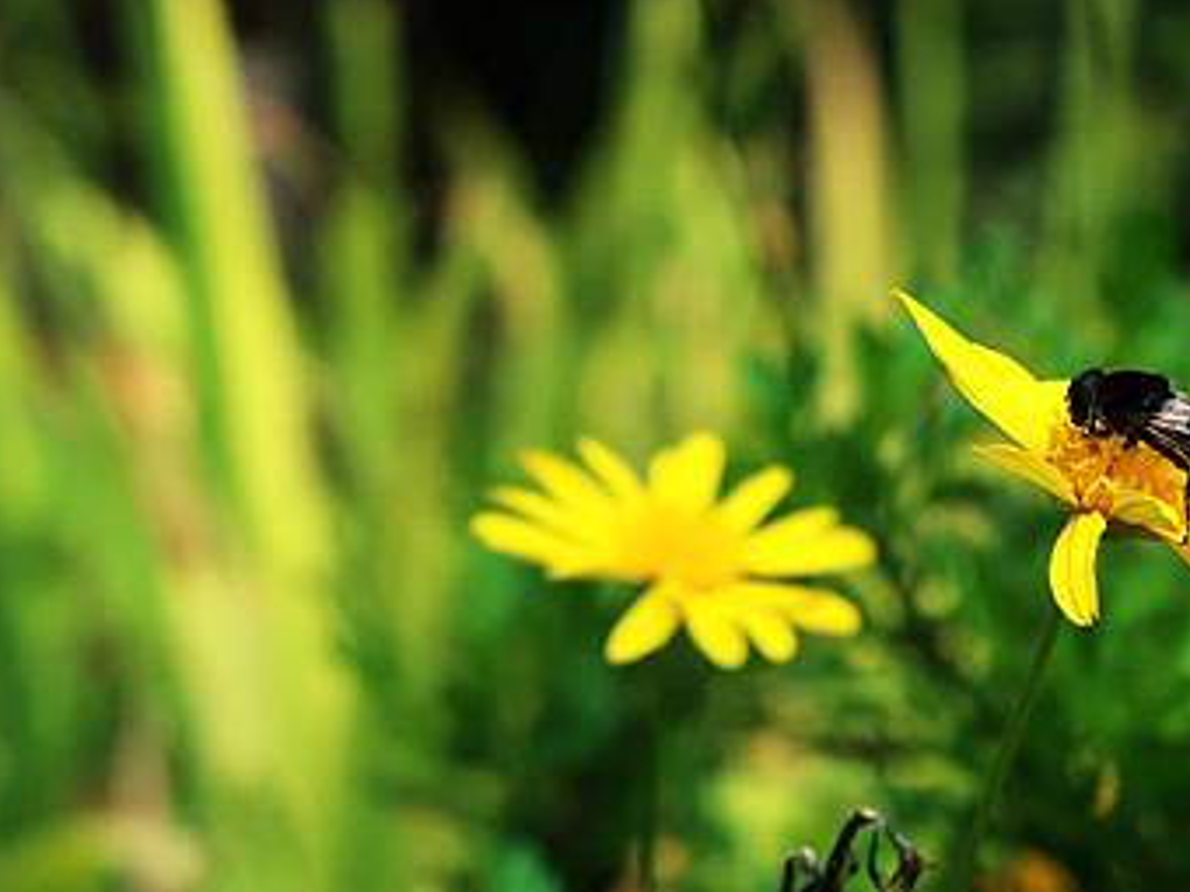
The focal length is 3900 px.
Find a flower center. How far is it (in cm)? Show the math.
Position in the image: (1114, 473)
Edges: (1048, 446), (1181, 501)
Size in pixels = sqrt((1181 - 1048)**2 + (501 - 446)**2) = 144 px
True size ~ 1.1 cm
Distance from the camera = focal length * true size / size in pixels = 3900 * 1.1 / 144 = 29.8 cm
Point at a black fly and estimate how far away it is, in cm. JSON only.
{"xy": [1149, 421], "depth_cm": 29.9}
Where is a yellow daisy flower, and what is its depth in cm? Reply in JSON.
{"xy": [1156, 498], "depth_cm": 29.8}
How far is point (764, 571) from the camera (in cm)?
32.4
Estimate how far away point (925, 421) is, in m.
0.405
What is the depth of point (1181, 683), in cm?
38.1
